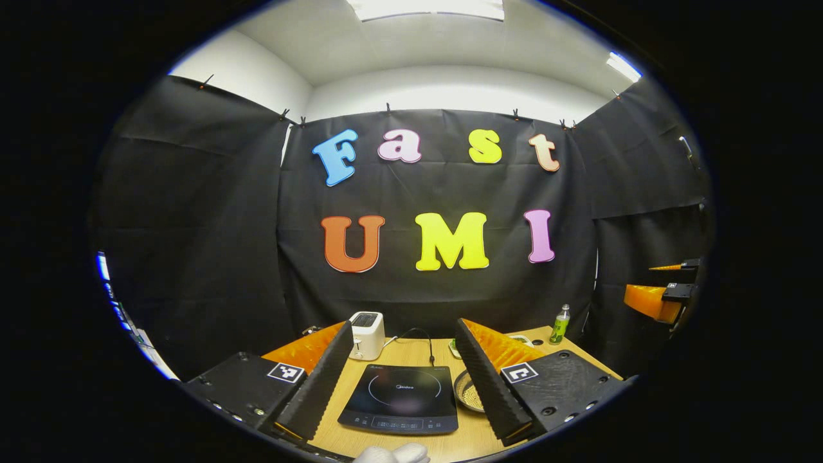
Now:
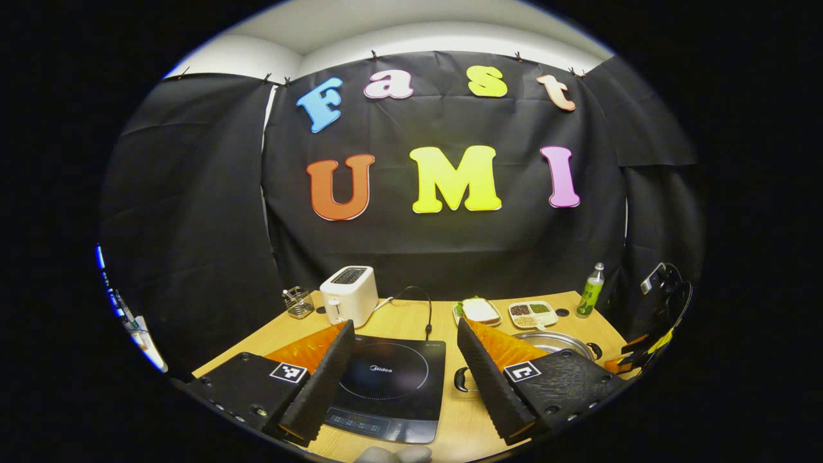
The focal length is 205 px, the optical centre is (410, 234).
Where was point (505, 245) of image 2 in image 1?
[490, 295]
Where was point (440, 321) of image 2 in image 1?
[440, 353]
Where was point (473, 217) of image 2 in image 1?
[465, 274]
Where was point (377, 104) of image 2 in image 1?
[388, 166]
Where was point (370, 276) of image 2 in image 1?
[381, 320]
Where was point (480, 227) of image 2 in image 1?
[470, 281]
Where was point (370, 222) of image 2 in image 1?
[378, 275]
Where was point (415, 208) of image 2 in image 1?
[418, 266]
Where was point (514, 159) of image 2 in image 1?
[502, 224]
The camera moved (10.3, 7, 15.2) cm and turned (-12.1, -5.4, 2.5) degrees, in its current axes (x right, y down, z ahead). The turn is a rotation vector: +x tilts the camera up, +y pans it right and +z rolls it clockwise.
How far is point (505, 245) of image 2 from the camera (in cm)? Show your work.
Same point in image 1: (490, 295)
Lens distortion: too large to triangulate
Depth ≈ 71.8 cm
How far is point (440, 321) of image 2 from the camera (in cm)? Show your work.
Same point in image 1: (440, 353)
Lens distortion: too large to triangulate
Depth ≈ 56.9 cm
